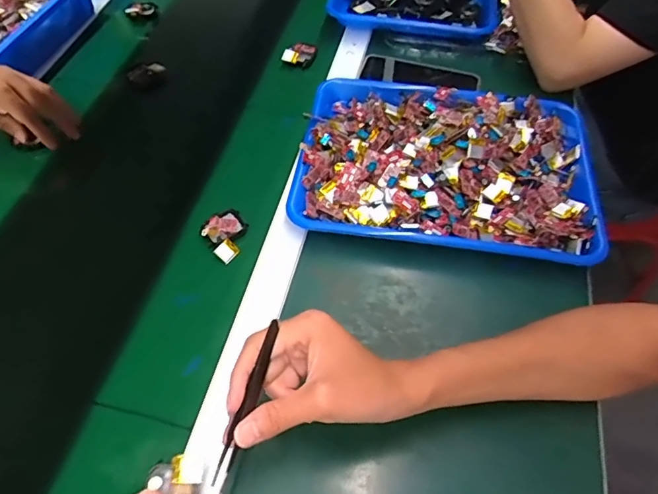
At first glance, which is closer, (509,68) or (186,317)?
(186,317)

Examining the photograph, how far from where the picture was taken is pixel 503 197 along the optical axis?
0.532m

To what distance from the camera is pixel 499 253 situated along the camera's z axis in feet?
1.606

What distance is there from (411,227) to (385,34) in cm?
36.5

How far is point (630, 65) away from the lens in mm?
619

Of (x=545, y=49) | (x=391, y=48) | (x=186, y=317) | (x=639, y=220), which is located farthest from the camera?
(x=639, y=220)

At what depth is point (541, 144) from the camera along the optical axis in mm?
573

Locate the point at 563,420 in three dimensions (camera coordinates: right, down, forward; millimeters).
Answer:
(196, 145, 410)

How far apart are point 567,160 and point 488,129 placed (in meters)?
0.102

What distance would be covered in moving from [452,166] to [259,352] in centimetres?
31.1

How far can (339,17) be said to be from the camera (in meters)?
0.723

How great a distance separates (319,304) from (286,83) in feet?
1.158

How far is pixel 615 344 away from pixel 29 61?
0.765 m

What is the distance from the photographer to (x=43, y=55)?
68.8 centimetres

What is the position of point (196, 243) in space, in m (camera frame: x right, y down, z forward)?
(-0.140, -0.004, 0.519)

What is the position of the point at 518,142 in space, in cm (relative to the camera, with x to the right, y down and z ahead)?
(21.8, -12.1, 56.5)

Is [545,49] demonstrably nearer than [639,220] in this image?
Yes

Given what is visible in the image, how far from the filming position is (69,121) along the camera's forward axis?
60.8cm

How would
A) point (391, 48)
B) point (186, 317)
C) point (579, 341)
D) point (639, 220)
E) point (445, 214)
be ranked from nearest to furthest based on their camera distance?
point (579, 341)
point (186, 317)
point (445, 214)
point (391, 48)
point (639, 220)

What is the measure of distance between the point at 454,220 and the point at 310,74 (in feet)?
1.074

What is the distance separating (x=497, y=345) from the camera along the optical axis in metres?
0.384

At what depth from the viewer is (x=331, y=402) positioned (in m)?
0.334

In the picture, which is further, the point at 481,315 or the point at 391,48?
the point at 391,48
